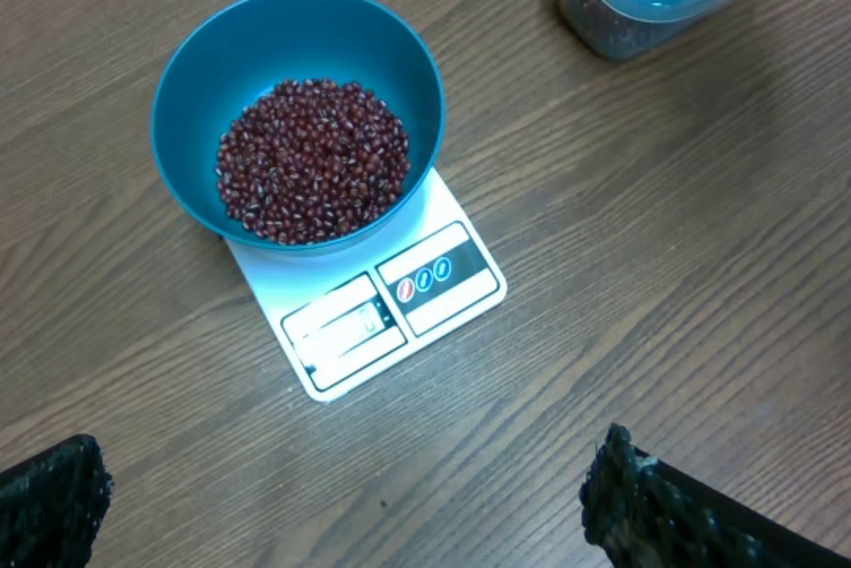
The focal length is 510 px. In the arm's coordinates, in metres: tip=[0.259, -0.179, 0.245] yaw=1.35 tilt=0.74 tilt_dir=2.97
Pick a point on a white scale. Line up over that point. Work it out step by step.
White scale: pixel (360, 305)
Going straight down, the gripper lands at: (371, 446)
Offset right in the image ≈ -0.007 m
Offset up in the image ≈ 0.090 m
Image right, in the arm's axes = (cos(yaw), sin(yaw)) = (cos(1.35), sin(1.35)) = (0.219, 0.976)
Image up, in the arm's axes = (-sin(yaw), cos(yaw)) = (-0.976, 0.219)
Move = offset right * image right + offset up * image up = -0.007 * (0.219, 0.976) + 0.090 * (-0.976, 0.219) = (-0.089, 0.013) m
Target = tip + move = (0.259, -0.179) + (-0.089, 0.013) = (0.170, -0.166) m
Length of the move = sqrt((-0.089)^2 + 0.013^2) = 0.090 m
Lined up before moving (within 0.02 m)? 0.090 >= 0.02, so no
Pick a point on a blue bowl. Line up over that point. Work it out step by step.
Blue bowl: pixel (268, 41)
Going straight down, the gripper lands at: (371, 446)
Offset right in the image ≈ -0.066 m
Offset up in the image ≈ 0.252 m
Image right, in the arm's axes = (cos(yaw), sin(yaw)) = (cos(1.35), sin(1.35)) = (0.219, 0.976)
Image up, in the arm's axes = (-sin(yaw), cos(yaw)) = (-0.976, 0.219)
Move = offset right * image right + offset up * image up = -0.066 * (0.219, 0.976) + 0.252 * (-0.976, 0.219) = (-0.260, -0.009) m
Target = tip + move = (0.259, -0.179) + (-0.260, -0.009) = (-0.001, -0.188) m
Length of the move = sqrt((-0.260)^2 + (-0.009)^2) = 0.260 m
Lined up before moving (within 0.02 m)? 0.260 >= 0.02, so no
